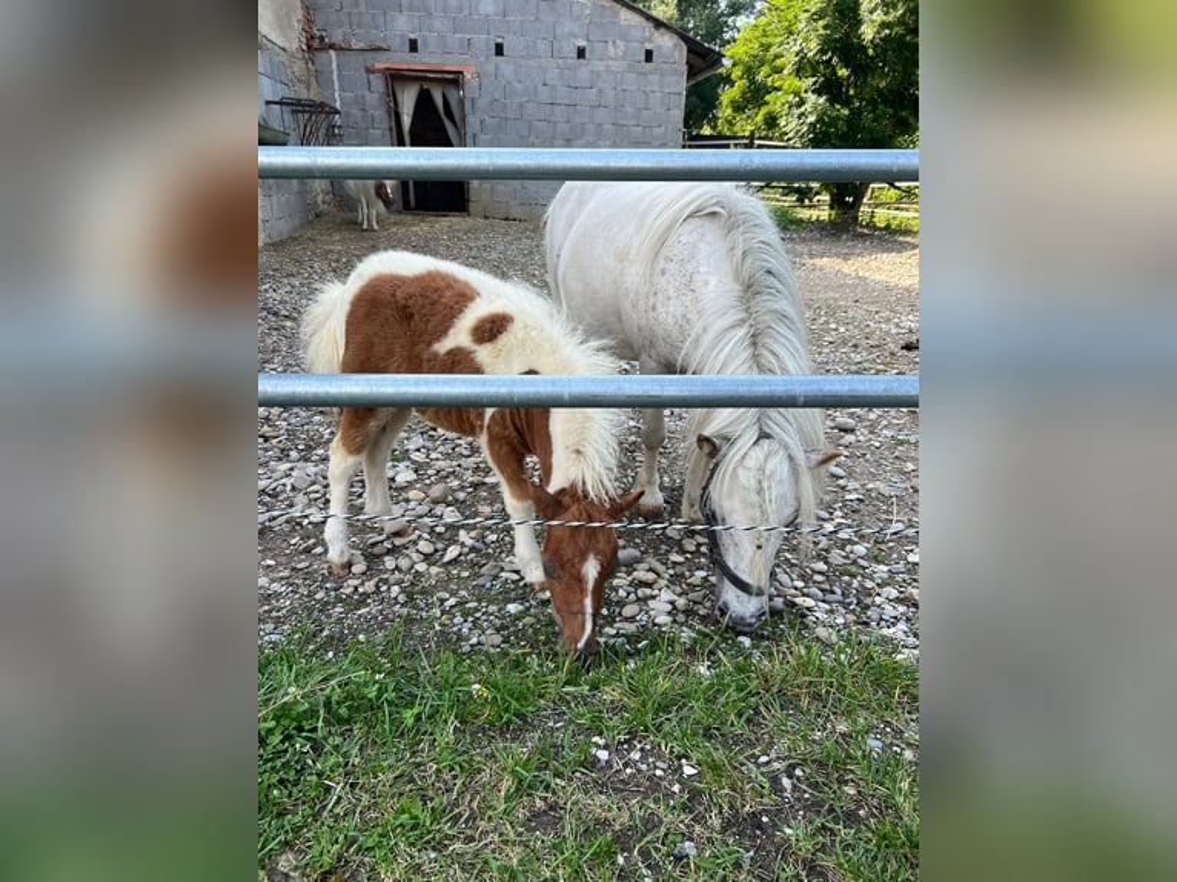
<question>Not the length, the width: how wide is the white pony at x=701, y=326 (meters)? Format: JSON</question>
<answer>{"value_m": 0.36}</answer>
